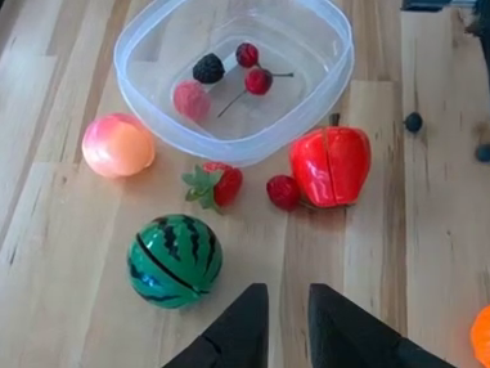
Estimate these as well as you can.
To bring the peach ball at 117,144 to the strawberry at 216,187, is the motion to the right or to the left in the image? right
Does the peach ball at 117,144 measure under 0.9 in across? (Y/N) N
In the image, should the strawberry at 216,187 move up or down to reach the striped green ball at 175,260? down
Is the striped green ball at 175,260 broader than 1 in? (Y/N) Y
